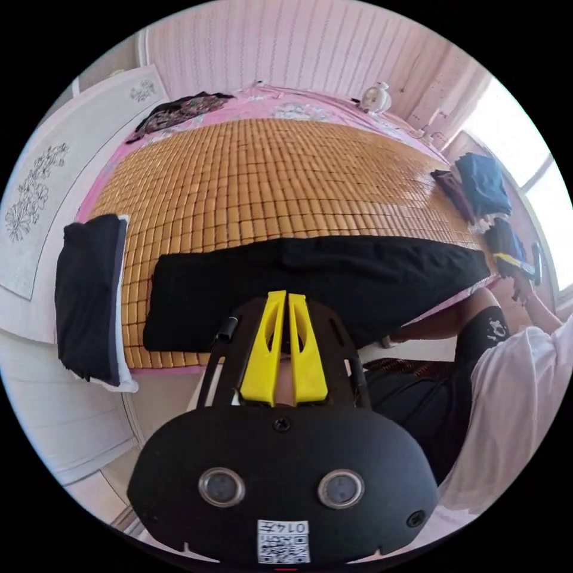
The extra depth of the surface at x=423, y=330 over the surface at x=152, y=367 is three hundred fifty millimetres.
The image puts the surface at x=154, y=366 at a depth of two hundred eight millimetres.
The distance from the camera to the surface at x=261, y=231 comes out to two hundred eighty-two millimetres.
The surface at x=267, y=197 has a depth from the camera of three hundred five millimetres.
The distance from the camera to the surface at x=286, y=224 comes out to two hundred ninety-two millimetres.
Seen from the camera, the surface at x=161, y=350 lies at a depth of two hundred fourteen millimetres.
As the crow flies, the surface at x=161, y=350 to the surface at x=286, y=224 is three hundred six millimetres.
Taking depth into account, the surface at x=267, y=197 and the surface at x=154, y=366 are three hundred seventy-three millimetres apart.
